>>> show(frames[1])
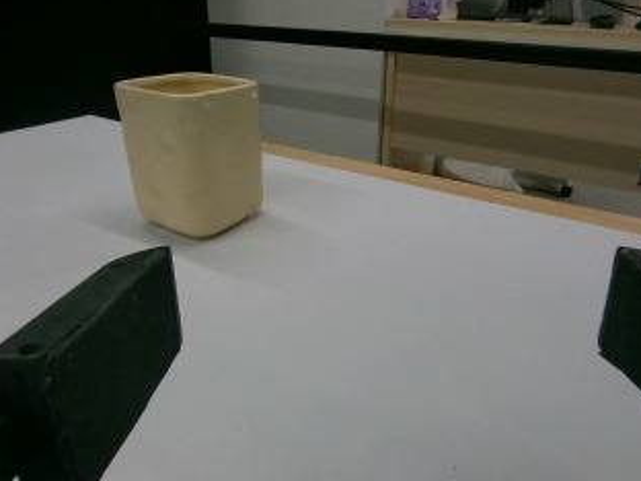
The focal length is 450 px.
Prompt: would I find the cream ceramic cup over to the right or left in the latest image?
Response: left

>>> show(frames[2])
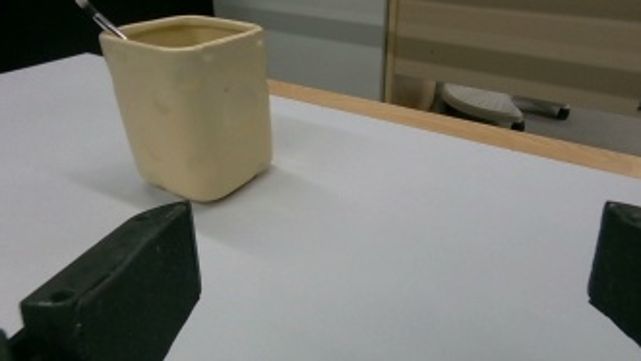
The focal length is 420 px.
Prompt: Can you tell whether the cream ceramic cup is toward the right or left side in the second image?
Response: left

